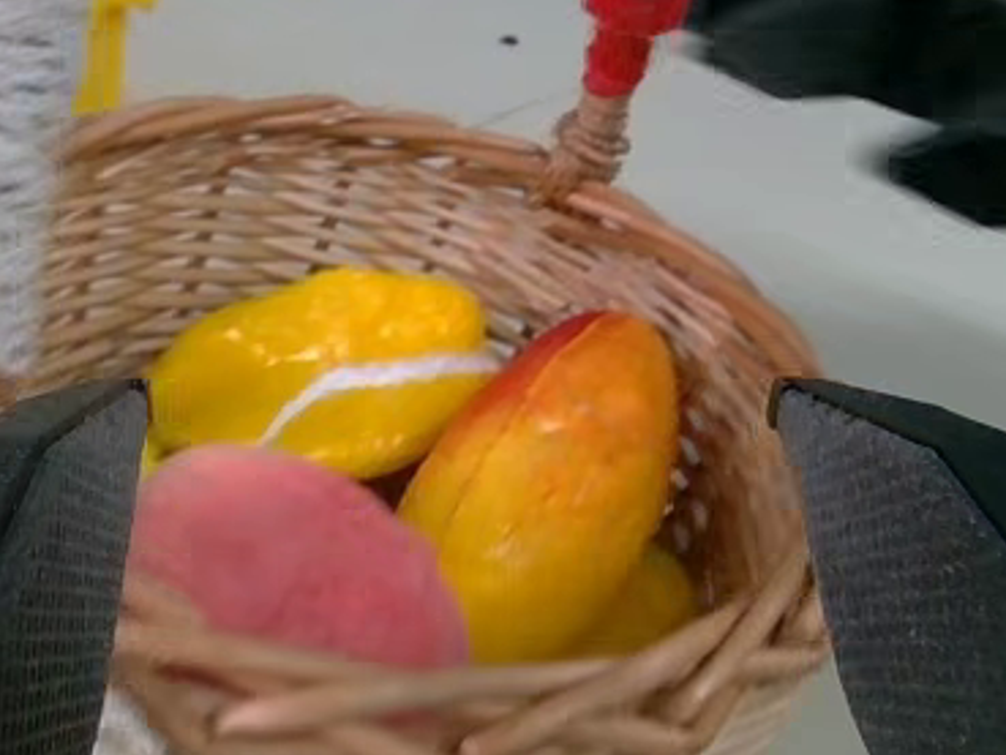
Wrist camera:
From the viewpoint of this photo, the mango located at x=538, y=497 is 22 centimetres away.
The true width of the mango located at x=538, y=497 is 5 centimetres.
